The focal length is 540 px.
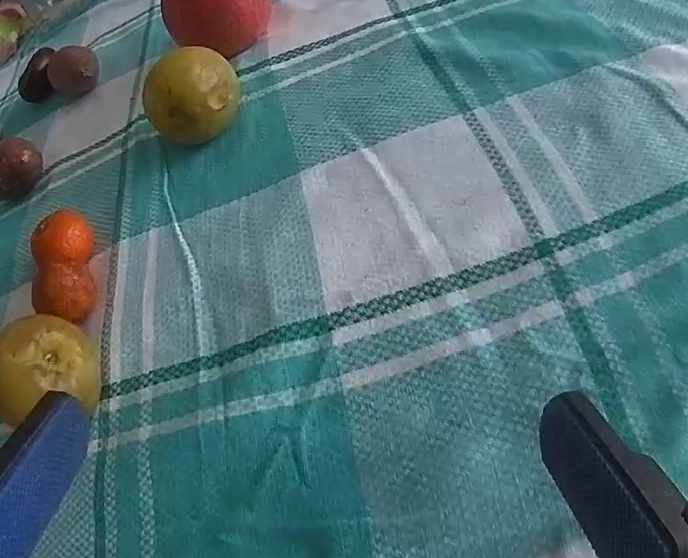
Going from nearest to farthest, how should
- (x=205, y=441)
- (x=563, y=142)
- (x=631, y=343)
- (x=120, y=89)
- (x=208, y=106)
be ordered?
(x=631, y=343), (x=205, y=441), (x=563, y=142), (x=208, y=106), (x=120, y=89)

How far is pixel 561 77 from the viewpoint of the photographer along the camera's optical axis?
8.55 inches

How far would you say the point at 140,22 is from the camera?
0.395 m

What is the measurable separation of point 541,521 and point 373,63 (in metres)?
0.225

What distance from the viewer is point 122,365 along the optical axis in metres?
0.205

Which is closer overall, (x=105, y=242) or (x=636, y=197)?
(x=636, y=197)

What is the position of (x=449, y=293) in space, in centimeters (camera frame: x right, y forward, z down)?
(3.6, 18.1, 0.5)

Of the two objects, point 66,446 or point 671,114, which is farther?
point 671,114

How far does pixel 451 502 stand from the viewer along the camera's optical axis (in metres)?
0.143

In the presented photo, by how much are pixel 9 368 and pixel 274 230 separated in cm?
12.0

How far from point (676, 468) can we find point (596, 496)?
0.064 meters

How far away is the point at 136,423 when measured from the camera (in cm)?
18.8

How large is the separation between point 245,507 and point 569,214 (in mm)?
150

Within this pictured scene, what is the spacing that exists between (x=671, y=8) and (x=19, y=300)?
0.387 metres

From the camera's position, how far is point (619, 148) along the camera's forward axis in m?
0.189

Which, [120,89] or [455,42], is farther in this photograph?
[120,89]

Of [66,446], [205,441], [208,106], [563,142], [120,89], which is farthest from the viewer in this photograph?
[120,89]

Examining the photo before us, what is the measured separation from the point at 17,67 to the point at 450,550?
0.587 m

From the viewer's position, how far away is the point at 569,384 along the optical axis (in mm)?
150

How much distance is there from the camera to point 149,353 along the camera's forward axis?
0.205 metres

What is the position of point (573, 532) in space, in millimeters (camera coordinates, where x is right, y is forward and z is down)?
(64, 127, 71)

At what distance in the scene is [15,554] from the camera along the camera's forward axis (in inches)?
2.82

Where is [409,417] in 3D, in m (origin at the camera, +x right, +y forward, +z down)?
(0.021, 0.162, 0.043)
